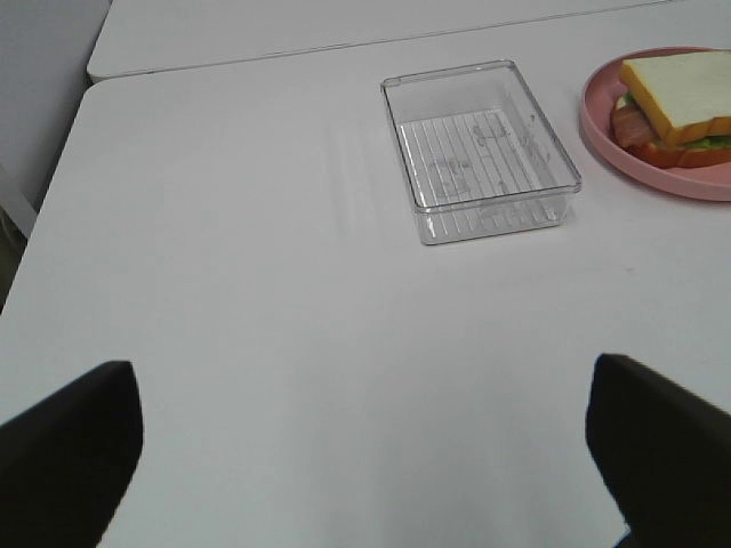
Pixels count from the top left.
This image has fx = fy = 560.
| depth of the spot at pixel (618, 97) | 575 millimetres. |
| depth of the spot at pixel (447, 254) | 467 millimetres. |
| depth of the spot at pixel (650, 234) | 465 millimetres. |
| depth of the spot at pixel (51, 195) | 553 millimetres. |
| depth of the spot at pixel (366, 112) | 605 millimetres. |
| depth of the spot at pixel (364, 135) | 579 millimetres. |
